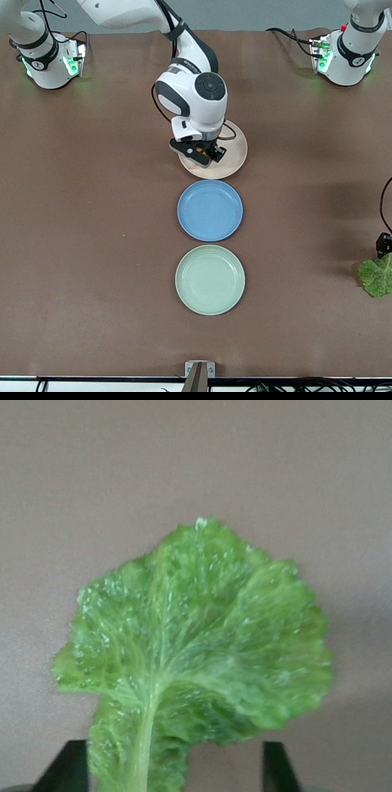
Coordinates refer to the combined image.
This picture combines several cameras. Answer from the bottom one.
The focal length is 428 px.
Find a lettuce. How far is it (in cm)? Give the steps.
Location: (198, 653)
Opposite edges: (80, 591), (231, 741)
Span in pixels = √((231 - 80)² + (741 - 591)²) = 213 px
True span ≈ 10.9 cm
Depth = focal length × true span / span in pixels = 428 × 10.9 / 213 = 21.9 cm
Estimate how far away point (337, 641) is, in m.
0.22
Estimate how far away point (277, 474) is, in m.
0.23
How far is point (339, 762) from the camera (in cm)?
21.7
